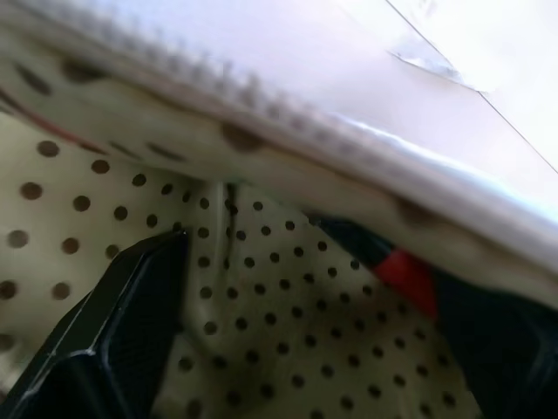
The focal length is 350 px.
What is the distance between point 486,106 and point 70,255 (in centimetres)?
19.7

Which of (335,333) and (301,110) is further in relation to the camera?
(335,333)

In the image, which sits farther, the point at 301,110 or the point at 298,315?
the point at 298,315

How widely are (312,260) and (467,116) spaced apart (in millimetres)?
124

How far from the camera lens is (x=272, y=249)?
0.105 metres

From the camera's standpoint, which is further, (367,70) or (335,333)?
(367,70)

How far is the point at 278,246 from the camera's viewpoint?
0.106 m

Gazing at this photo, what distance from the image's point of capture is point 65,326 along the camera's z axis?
2.39 inches

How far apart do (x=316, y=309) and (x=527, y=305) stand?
53mm

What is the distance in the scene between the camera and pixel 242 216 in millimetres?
107

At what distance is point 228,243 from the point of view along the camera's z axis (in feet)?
0.337

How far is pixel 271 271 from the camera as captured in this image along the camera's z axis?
0.102 meters

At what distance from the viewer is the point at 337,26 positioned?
174 mm

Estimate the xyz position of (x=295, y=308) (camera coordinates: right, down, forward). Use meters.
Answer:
(0.006, 0.029, 0.100)

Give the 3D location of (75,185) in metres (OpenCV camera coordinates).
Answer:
(-0.055, -0.007, 0.093)

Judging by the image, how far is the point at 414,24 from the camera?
186 millimetres
